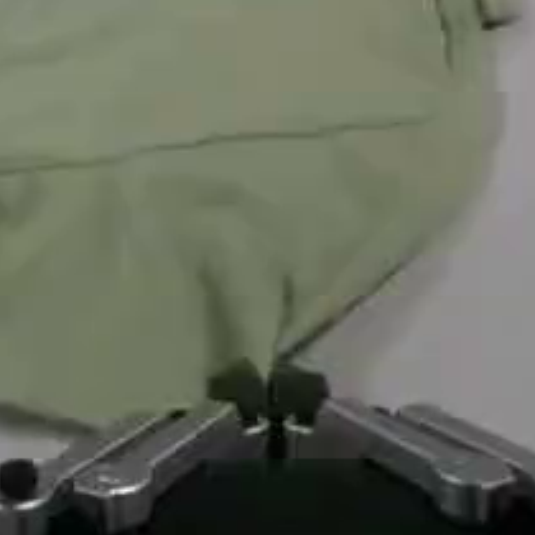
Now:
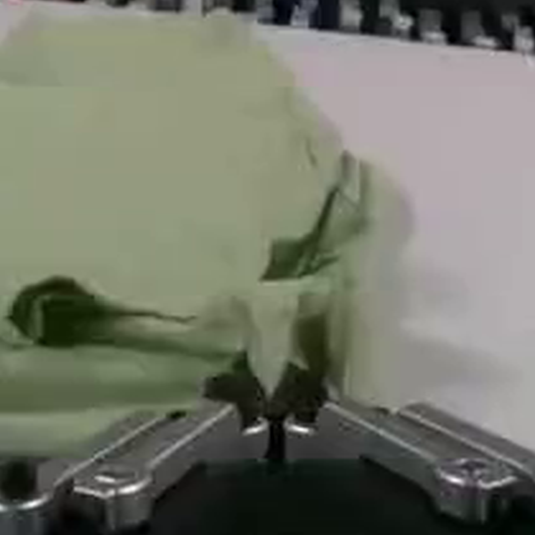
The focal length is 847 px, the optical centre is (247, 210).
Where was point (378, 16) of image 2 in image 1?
out of view
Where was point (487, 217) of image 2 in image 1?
out of view
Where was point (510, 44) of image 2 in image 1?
out of view
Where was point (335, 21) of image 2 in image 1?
out of view
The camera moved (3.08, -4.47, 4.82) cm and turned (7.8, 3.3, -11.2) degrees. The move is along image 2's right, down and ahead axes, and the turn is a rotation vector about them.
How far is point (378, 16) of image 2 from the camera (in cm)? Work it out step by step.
Match in image 1: out of view, so can't triangulate
Depth by eye ≈ 142.4 cm
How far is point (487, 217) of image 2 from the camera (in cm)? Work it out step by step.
Match in image 1: out of view, so can't triangulate
Depth by eye ≈ 42.4 cm
